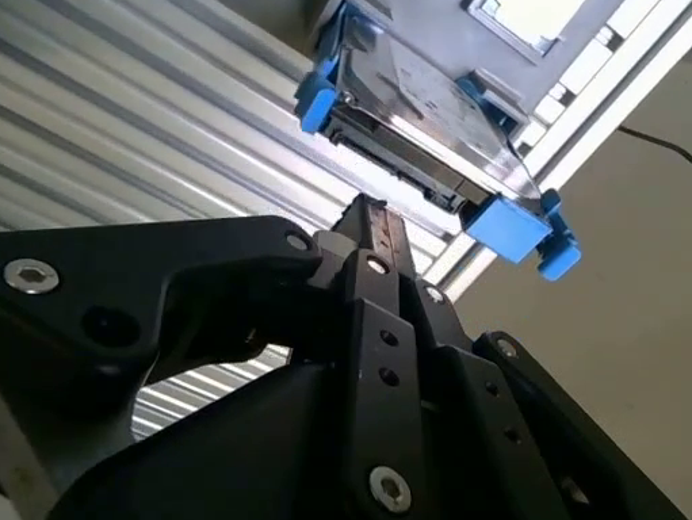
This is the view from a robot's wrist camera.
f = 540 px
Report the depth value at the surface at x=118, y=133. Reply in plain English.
Roughly 338 mm from the viewpoint.
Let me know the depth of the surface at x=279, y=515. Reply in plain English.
Roughly 65 mm.
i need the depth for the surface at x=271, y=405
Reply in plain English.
About 80 mm.
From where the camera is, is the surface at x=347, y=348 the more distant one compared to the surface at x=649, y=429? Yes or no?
no
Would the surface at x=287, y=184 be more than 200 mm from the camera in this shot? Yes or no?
yes
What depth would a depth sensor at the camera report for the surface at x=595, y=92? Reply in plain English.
322 mm or so.
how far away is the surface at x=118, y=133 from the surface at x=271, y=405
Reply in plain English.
approx 308 mm
